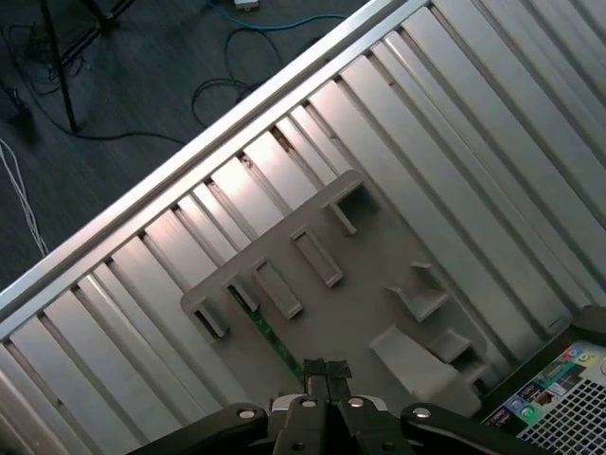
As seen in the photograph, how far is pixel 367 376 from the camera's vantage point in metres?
0.348

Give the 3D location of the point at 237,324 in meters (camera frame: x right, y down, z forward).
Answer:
(-0.059, 0.084, 0.345)

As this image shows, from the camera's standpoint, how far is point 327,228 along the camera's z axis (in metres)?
0.349

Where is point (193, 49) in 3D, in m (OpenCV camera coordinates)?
(-0.342, -0.582, 1.183)

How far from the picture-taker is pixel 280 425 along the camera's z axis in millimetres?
112

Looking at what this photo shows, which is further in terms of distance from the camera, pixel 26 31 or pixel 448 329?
pixel 26 31

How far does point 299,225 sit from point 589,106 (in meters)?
0.310

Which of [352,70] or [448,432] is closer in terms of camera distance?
[448,432]

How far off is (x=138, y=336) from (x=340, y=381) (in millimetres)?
268

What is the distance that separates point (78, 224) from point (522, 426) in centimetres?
123.6

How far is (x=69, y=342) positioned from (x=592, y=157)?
53.4 cm

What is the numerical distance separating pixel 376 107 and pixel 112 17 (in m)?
1.173

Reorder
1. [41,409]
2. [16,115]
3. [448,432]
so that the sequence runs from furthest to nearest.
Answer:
[16,115], [41,409], [448,432]

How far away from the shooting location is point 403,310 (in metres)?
0.340

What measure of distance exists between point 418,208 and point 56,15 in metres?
1.358

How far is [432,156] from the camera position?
1.186ft

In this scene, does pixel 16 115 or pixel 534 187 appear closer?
pixel 534 187

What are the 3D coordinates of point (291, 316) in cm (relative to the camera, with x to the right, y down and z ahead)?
(-0.9, 7.4, 33.6)

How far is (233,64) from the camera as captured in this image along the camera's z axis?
1.187m

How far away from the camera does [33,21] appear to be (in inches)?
45.72

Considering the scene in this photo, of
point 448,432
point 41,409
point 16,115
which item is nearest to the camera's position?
point 448,432

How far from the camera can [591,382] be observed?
297mm

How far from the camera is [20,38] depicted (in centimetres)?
116.0
